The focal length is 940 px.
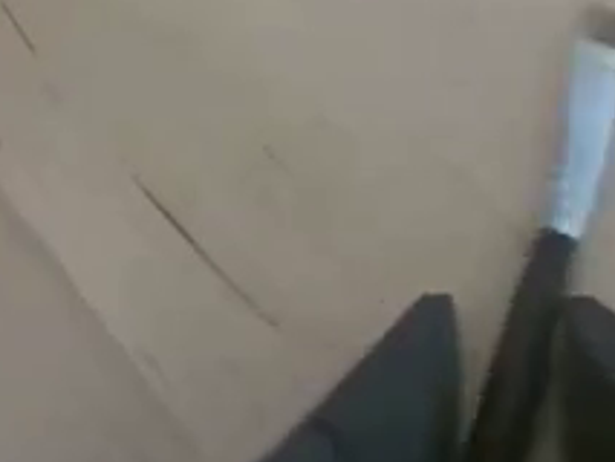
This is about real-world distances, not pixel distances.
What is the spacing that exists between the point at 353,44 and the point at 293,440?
5.5 cm

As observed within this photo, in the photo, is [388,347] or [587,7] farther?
[587,7]

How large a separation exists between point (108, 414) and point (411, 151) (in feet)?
0.137

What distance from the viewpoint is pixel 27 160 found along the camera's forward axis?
10.6cm

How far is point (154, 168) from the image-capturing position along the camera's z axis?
10.5 cm

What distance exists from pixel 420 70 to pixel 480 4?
12 millimetres

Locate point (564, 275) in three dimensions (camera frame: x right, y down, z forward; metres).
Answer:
(0.028, 0.005, 0.100)

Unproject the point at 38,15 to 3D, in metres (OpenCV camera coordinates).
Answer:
(-0.032, -0.026, 0.116)

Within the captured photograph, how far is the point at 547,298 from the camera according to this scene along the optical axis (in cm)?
9.9

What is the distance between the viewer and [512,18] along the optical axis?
11.2 cm

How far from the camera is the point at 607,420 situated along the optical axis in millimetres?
82

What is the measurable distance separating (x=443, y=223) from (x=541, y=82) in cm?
2.3

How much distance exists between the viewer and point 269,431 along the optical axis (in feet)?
0.309

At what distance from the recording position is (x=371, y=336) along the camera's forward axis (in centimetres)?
9.7

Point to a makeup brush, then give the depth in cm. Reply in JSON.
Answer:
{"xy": [581, 148], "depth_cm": 10.5}

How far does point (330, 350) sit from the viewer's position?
9.7cm
